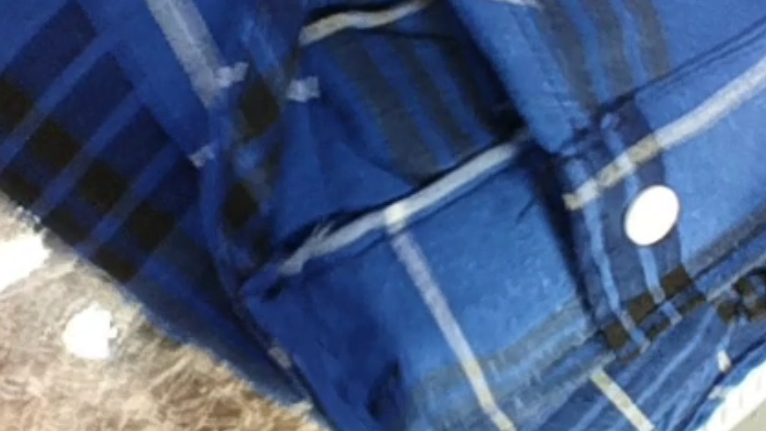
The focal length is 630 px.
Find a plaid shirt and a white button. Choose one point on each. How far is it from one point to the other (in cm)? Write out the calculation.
Plaid shirt: at (334, 17), depth ≈ 9.6 cm
White button: at (651, 213), depth ≈ 12.1 cm
Gap across the image ≈ 6.8 cm
Depth gap = 12.1 - 9.6 = 2.5 cm
Distance = √(gap across the image² + depth gap²) = √(6.8² + 2.5²) = 7.2 cm
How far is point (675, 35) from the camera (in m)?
0.112
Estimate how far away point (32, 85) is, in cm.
7.8
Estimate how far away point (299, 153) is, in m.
0.096
